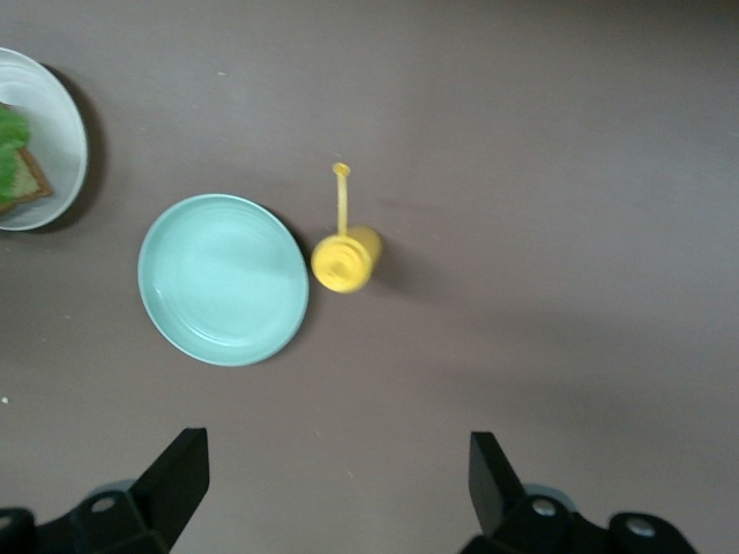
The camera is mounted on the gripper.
How far apart sideways are the gripper tips and the plate seen at 222,268, and in what direction? A rough figure will do.
Left by 16 centimeters.
What's the along-axis gap between the gripper tips and the plate seen at 222,268? A rough figure will do.
37 centimeters.
